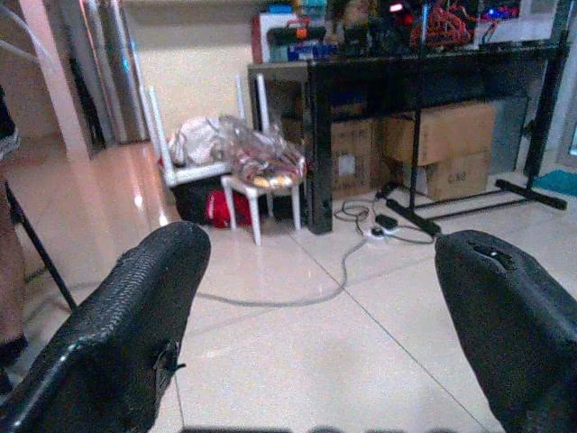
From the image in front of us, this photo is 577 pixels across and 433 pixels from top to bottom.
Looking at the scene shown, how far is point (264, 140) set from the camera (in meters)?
1.286

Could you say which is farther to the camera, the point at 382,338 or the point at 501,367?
the point at 382,338

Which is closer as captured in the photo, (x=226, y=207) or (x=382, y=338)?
(x=382, y=338)

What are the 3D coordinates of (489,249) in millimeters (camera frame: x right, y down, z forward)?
(43, 7, 81)

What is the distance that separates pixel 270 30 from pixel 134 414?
6.058 ft

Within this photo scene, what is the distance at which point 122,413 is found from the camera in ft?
0.201

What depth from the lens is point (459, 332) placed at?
3.65 inches

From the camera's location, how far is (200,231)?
0.338 feet

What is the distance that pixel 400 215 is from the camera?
1625 mm

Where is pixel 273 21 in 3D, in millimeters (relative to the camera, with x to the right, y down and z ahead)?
(-95, -914, 1697)

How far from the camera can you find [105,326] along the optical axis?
62 millimetres

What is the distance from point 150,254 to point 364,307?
1.082 m

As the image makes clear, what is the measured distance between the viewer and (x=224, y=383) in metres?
0.886

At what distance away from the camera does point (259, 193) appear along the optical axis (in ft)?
4.556

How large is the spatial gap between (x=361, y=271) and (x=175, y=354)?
4.006ft

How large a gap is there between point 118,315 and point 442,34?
1.523m

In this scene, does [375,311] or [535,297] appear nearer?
[535,297]
